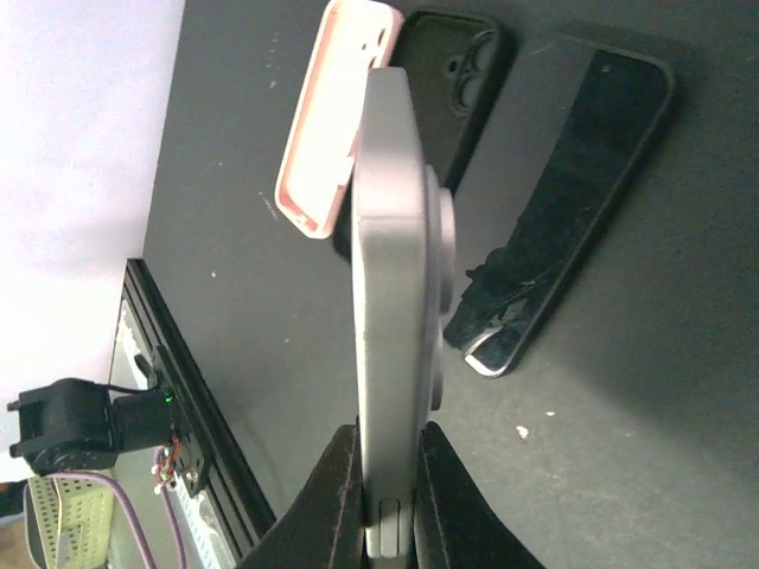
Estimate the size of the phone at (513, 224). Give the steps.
True span ≈ 14.8 cm
Opposite edges: (448, 341), (613, 47)
Span in pixels = √((613 - 448)² + (341 - 47)²) = 337 px
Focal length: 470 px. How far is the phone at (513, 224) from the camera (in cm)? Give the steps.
Depth = focal length × true span / span in pixels = 470 × 14.8 / 337 = 20.6 cm
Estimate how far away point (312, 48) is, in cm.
34.7
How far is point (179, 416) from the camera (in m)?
0.517
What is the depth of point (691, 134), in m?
0.162
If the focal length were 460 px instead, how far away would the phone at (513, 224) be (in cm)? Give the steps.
Depth = focal length × true span / span in pixels = 460 × 14.8 / 337 = 20.2 cm
